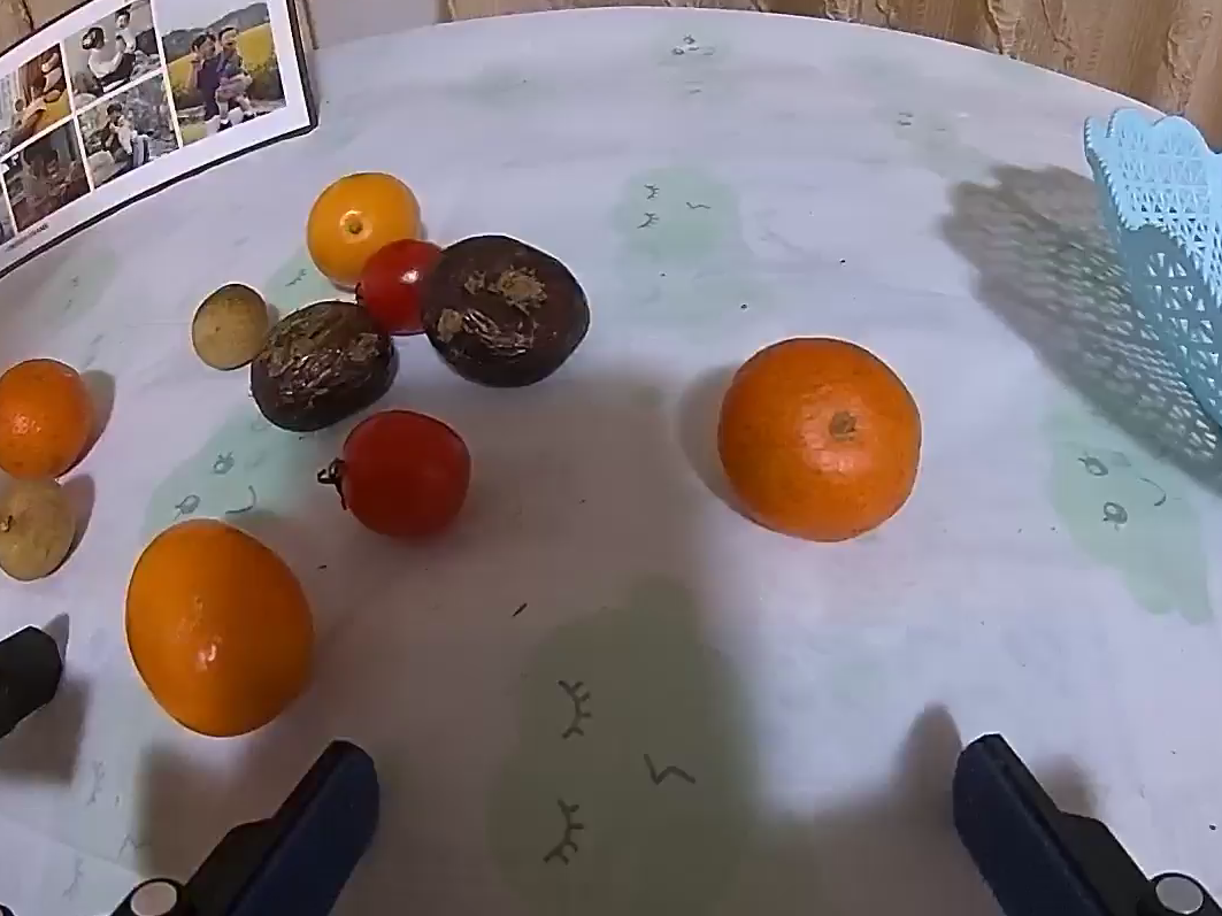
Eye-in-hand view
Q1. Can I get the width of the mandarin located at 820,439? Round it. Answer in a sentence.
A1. I'd say 0.04 metres.

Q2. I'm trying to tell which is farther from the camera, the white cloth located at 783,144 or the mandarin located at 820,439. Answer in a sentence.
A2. My answer is the white cloth.

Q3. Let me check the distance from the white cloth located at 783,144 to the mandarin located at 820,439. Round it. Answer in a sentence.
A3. That's roughly 0.21 metres.

